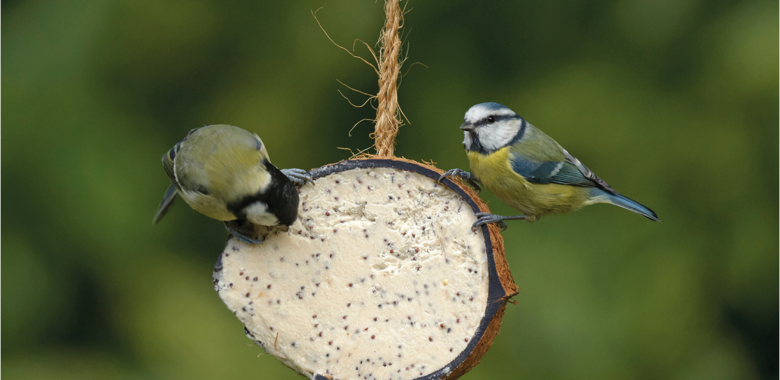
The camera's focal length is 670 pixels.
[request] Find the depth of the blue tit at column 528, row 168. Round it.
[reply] ~32 cm
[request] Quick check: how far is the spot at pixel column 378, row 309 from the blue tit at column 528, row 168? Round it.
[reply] ~10 cm
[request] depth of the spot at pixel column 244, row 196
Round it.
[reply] ~28 cm
